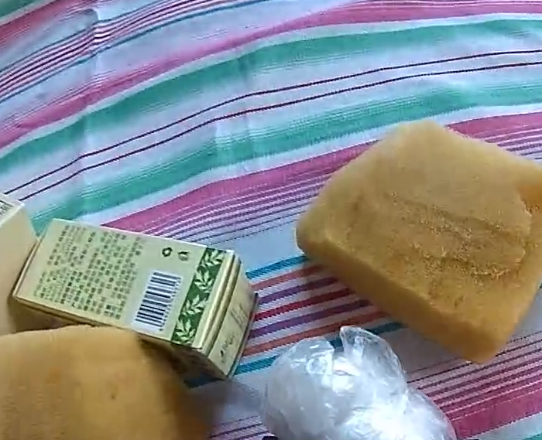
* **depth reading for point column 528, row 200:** 11.8 centimetres
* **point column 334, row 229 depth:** 13.5 centimetres
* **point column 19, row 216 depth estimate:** 13.9 centimetres
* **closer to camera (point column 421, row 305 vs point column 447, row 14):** point column 421, row 305
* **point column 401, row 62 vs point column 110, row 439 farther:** point column 401, row 62
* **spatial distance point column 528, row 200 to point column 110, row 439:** 12.3 centimetres
